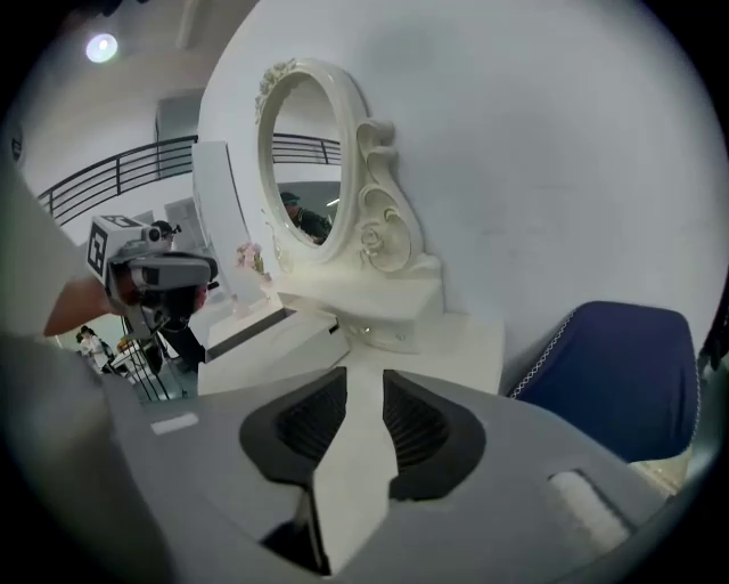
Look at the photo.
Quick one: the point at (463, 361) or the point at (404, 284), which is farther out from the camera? The point at (404, 284).
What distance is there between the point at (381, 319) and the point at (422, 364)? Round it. Roughly 4 inches.
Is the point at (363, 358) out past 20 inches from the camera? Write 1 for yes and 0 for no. 0
